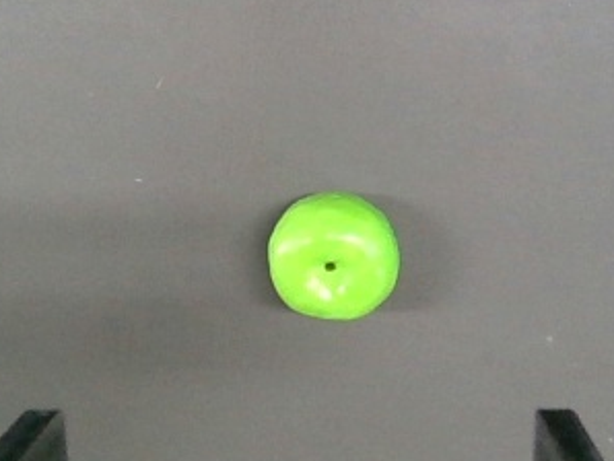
In this photo, does point column 120, row 357 lie less than 100cm from the point the shot was taken from? Answer: Yes.
Please tell me the depth of point column 351, row 89 as seen from the camera. Tell me briefly. Answer: About 50cm from the camera.
Give me the range from the camera to point column 437, row 25. Answer in a sentence. Answer: Point column 437, row 25 sits about 49cm away.
What's the distance to point column 262, row 254 from the camera position? Answer in a sentence. Answer: It's about 53cm away.
Point column 312, row 252 or point column 172, row 431: which one is nearer the camera? Answer in a sentence. Answer: That's point column 312, row 252.
